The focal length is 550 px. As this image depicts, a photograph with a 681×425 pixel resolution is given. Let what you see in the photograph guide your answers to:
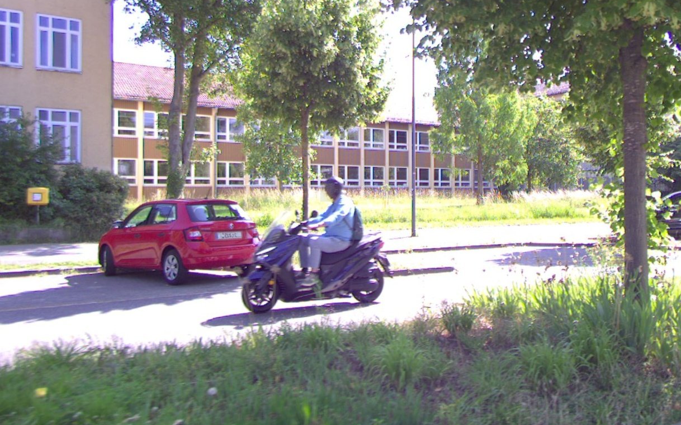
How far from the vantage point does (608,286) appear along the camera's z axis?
16.7 feet

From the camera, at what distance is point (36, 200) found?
16.6m

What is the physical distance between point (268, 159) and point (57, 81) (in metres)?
13.5

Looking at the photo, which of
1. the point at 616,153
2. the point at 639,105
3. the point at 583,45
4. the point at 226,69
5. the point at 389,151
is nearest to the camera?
the point at 583,45

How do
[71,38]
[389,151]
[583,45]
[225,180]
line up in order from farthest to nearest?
1. [389,151]
2. [225,180]
3. [71,38]
4. [583,45]

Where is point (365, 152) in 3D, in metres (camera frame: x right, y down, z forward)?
(2.49, -5.63, 52.88)

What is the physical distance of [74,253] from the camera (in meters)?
14.2

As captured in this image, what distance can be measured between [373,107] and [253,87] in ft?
8.64

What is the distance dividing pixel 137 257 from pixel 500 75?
762 cm

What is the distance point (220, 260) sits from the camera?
9776 mm

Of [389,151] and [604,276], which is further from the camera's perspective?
[389,151]

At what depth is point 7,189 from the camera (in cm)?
1648

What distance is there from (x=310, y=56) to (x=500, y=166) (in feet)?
121

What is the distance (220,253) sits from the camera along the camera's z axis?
9.76 m

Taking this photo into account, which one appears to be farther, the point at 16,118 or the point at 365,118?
the point at 16,118

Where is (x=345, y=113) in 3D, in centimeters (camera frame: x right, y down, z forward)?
(13, -209, 1198)

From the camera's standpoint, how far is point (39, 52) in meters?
22.5

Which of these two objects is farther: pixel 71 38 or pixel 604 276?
pixel 71 38

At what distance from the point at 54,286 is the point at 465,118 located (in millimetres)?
27610

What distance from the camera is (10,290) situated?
9741 mm

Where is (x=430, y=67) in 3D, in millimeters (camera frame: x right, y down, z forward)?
(999, -1530, 5917)

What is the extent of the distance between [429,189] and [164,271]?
159 ft

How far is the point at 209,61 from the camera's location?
22882 mm
